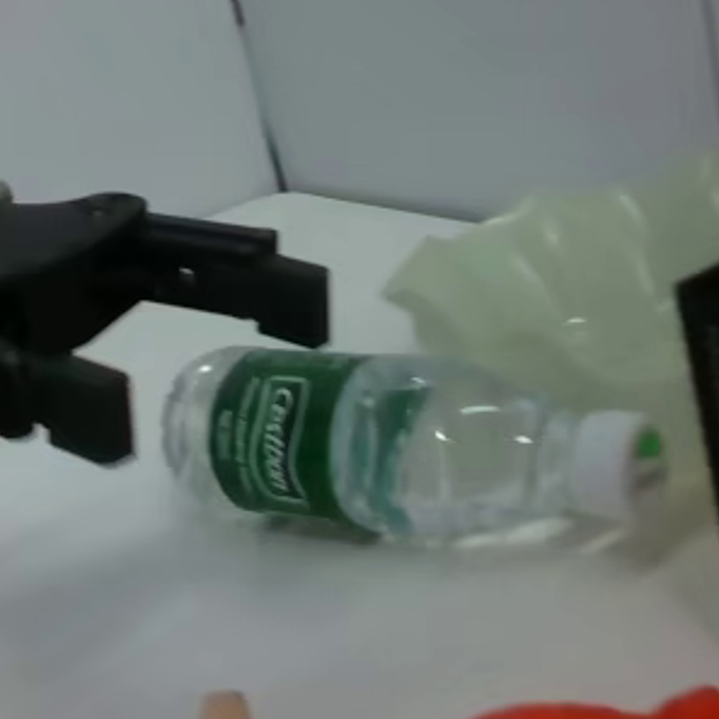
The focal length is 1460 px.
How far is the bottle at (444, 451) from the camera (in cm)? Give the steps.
Physical size ~ 17.5 cm
Edges: (166, 421), (664, 476)
Size in the image = sqrt((664 - 166)**2 + (476 - 421)**2) = 501 px
Depth = focal length * physical size / size in the image = 1460 * 17.5 / 501 = 51.0 cm
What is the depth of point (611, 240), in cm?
62.3
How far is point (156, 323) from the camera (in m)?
0.804
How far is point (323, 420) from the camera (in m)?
0.481
